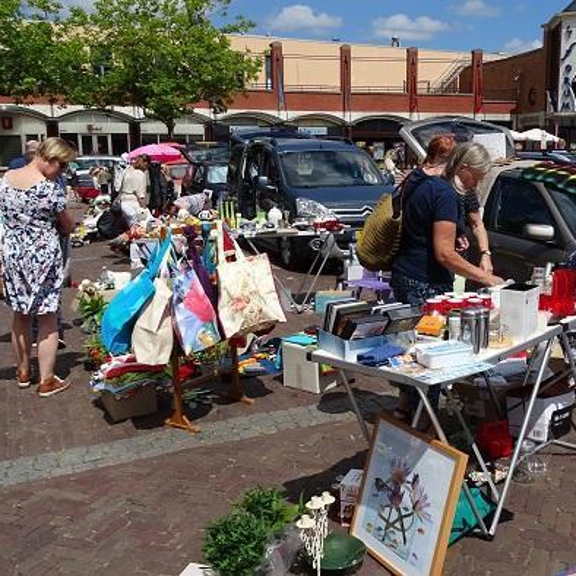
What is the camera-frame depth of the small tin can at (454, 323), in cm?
335.0
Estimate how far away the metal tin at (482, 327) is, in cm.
331.6
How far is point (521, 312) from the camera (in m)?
3.512
